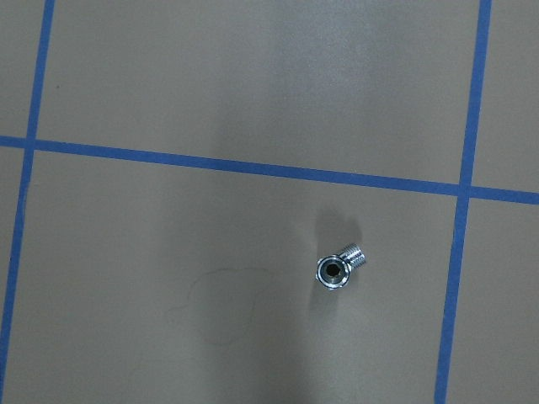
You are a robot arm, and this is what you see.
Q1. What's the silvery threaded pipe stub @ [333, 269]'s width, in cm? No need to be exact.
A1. 2

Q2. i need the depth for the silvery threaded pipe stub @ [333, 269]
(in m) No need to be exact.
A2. 0.30

